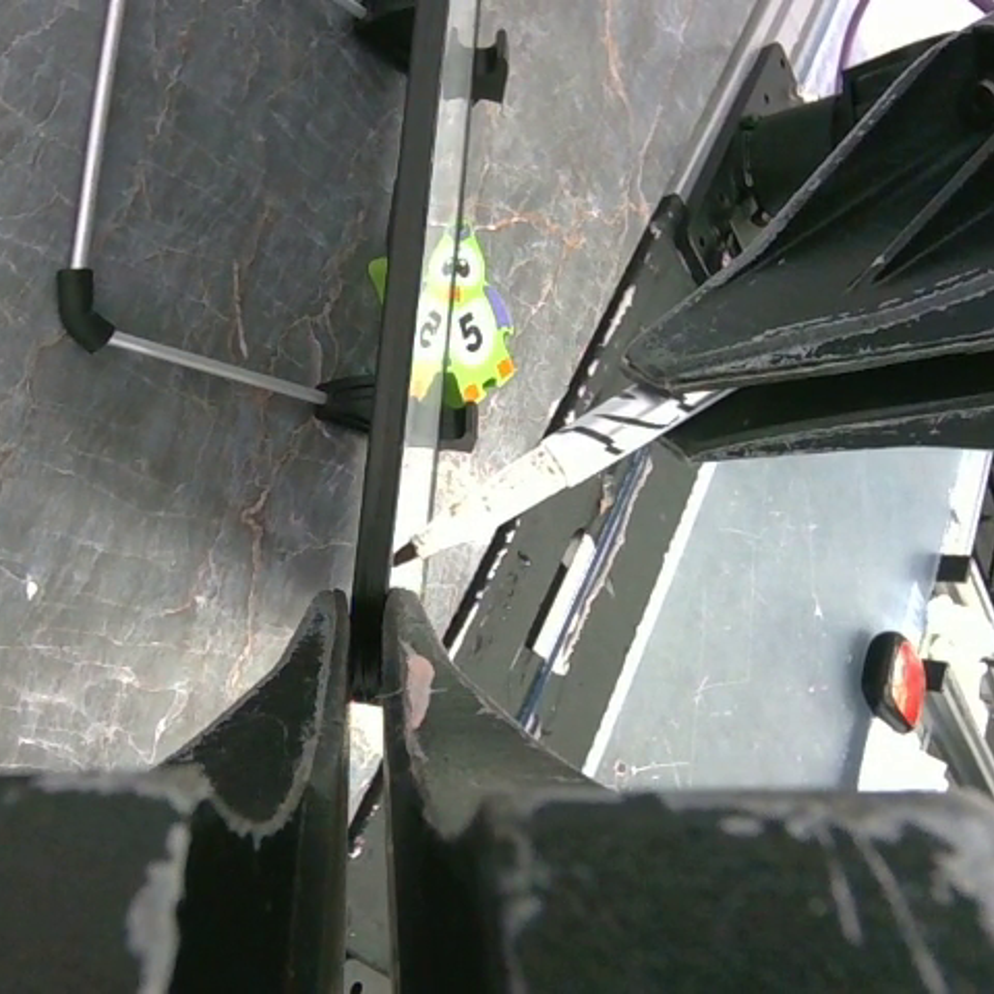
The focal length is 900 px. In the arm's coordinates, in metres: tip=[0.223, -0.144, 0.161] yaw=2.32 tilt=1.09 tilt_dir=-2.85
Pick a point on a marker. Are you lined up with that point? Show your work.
Marker: at (636, 415)
Where the gripper would land, going straight down: (37, 580)
Error right in the image ≈ 0.041 m
Error up in the image ≈ 0.033 m
Image right, in the arm's axes = (cos(yaw), sin(yaw)) = (cos(2.32), sin(2.32)) = (-0.681, 0.732)
Image up, in the arm's axes = (-sin(yaw), cos(yaw)) = (-0.732, -0.681)
Move = error right × image right + error up × image up = 0.041 × (-0.681, 0.732) + 0.033 × (-0.732, -0.681) = (-0.052, 0.008) m
New position = tip + move = (0.223, -0.144) + (-0.052, 0.008) = (0.171, -0.136) m
Length of the move = √((-0.052)² + 0.008²) = 0.053 m
Lined up (within 0.02 m)? 0.053 ≥ 0.02, so no
